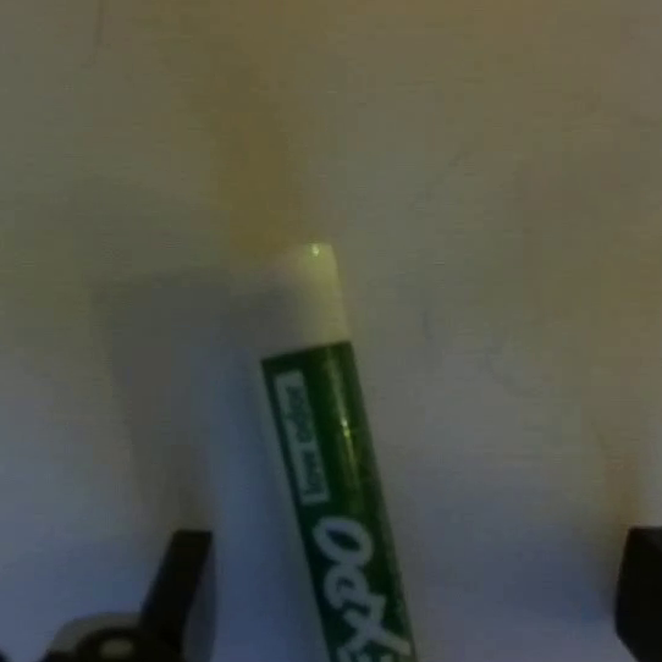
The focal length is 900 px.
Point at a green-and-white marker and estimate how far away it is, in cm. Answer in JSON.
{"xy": [301, 338], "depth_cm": 14.7}
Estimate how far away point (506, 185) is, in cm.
16.3
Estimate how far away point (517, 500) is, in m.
0.165
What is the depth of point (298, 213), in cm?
16.1
